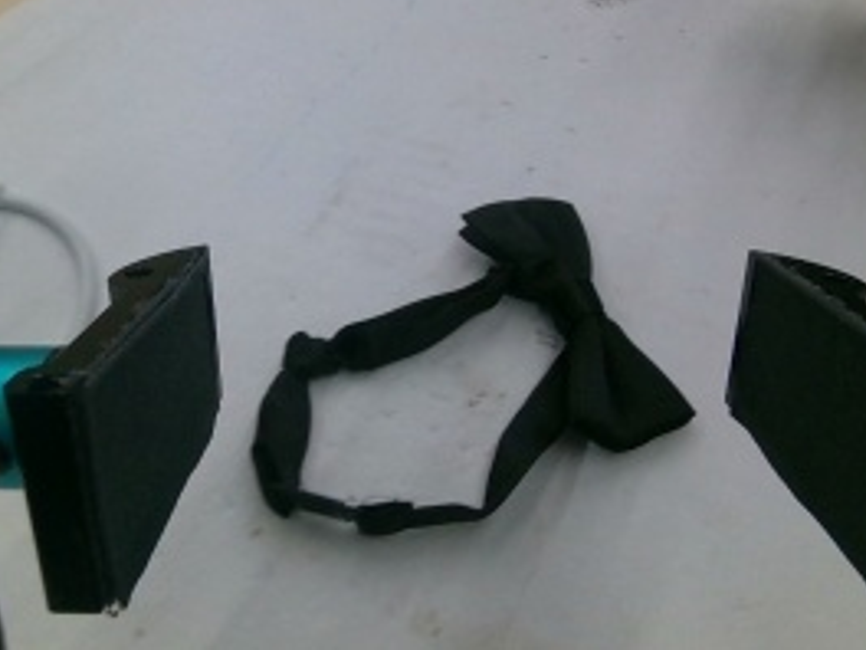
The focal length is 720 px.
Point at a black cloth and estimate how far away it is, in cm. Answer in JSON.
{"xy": [608, 395], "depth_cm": 20.4}
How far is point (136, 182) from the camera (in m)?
0.293
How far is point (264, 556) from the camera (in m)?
0.193
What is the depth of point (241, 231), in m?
0.273
